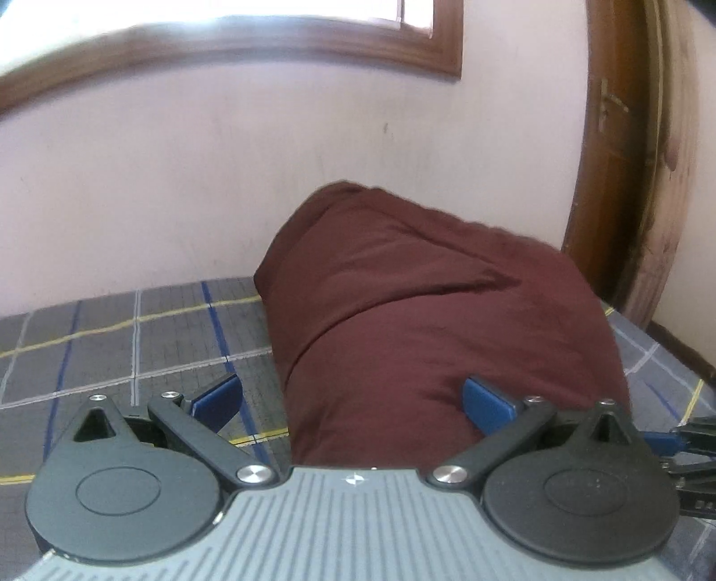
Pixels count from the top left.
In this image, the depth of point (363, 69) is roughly 41.5 cm.
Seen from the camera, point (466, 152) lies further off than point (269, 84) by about 18.9 cm.
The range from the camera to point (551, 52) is 52.5 cm.
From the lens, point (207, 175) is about 40.0 cm away.
